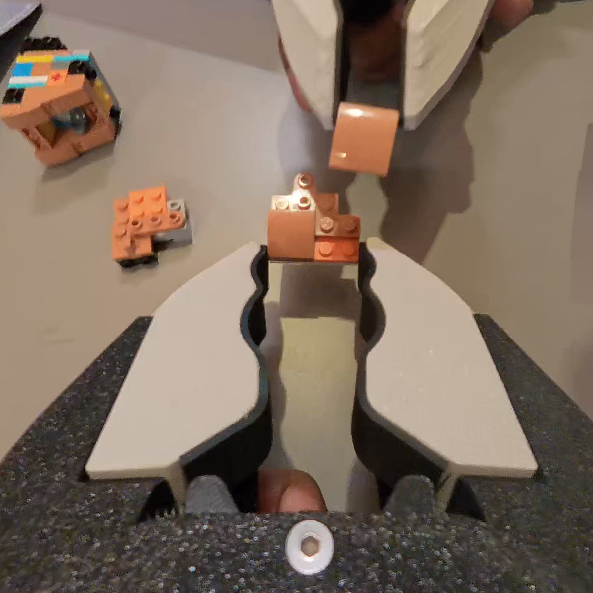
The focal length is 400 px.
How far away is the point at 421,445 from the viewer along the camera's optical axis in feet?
0.22

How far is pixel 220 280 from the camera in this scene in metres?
0.11

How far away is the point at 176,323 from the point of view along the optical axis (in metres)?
0.09

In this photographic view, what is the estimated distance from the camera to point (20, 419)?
0.16m

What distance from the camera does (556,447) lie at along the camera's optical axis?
0.213ft

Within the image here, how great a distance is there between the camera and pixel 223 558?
0.05 meters

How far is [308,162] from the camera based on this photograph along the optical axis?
19.8 centimetres

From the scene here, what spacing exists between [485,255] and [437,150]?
0.202ft

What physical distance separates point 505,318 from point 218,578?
0.15 m

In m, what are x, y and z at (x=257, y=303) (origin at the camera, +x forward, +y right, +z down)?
(0.101, -0.010, 0.001)

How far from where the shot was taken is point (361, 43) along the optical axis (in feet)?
0.55

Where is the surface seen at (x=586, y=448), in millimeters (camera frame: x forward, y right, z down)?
(64, 47, 24)

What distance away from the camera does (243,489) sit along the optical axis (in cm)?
14.7

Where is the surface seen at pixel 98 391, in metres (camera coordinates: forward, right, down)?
(0.079, -0.037, 0.017)
